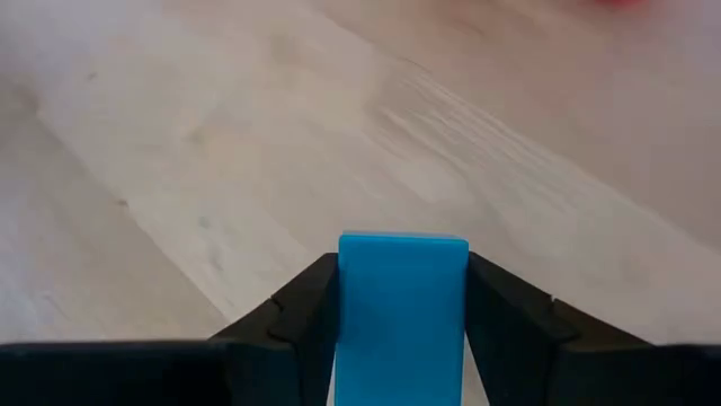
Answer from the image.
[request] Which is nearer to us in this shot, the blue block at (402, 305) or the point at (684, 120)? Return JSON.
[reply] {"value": "blue block at (402, 305)"}
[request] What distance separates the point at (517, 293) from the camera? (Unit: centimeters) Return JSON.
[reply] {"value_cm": 7.7}
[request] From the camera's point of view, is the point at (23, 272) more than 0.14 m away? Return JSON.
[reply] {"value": true}
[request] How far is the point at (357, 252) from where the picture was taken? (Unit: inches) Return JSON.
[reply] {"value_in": 3.7}
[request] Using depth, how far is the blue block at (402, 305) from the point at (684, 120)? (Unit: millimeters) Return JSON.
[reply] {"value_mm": 129}
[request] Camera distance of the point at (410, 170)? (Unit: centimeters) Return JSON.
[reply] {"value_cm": 15.4}
